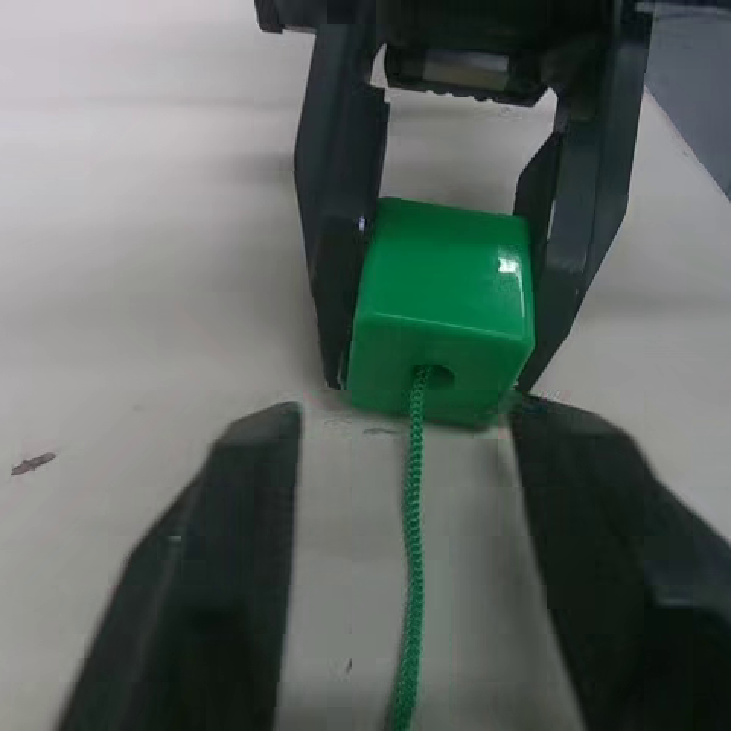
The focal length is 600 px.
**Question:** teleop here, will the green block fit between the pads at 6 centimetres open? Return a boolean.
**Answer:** true

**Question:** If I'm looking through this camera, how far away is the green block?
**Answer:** about 9.8 centimetres

